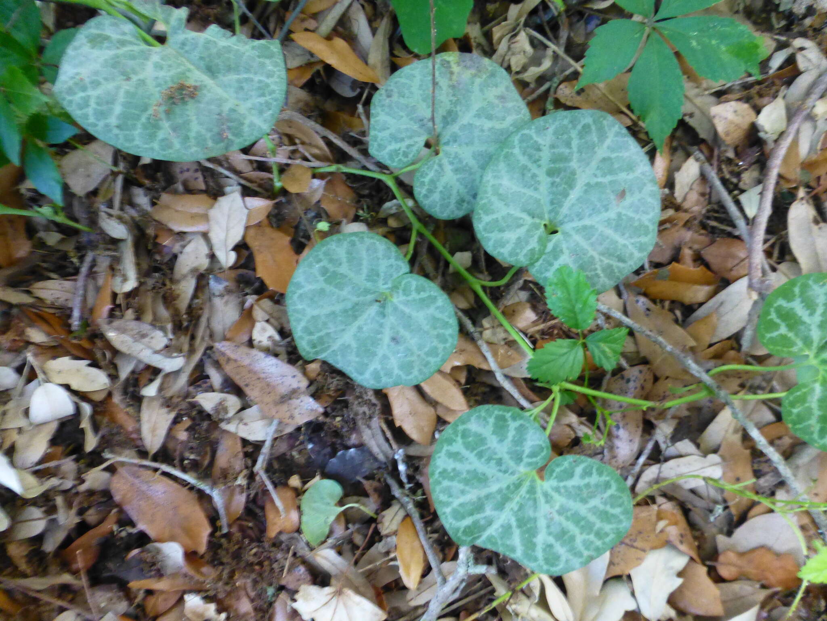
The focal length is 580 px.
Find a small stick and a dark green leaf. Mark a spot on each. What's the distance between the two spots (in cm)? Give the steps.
Small stick: pixel (418, 527), depth ≈ 27.4 cm
Dark green leaf: pixel (657, 89), depth ≈ 26.4 cm
Difference across the image ≈ 23.0 cm
Depth difference = 27.4 − 26.4 = 1.0 cm
Distance = √(difference across the image² + depth difference²) = √(23.0² + 1.0²) = 23.0 cm
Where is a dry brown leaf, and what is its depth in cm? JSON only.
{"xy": [269, 383], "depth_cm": 27.6}
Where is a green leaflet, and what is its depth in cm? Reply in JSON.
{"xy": [172, 87], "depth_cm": 22.7}
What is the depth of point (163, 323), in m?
0.277
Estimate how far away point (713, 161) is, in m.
0.302
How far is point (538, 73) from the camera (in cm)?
29.9
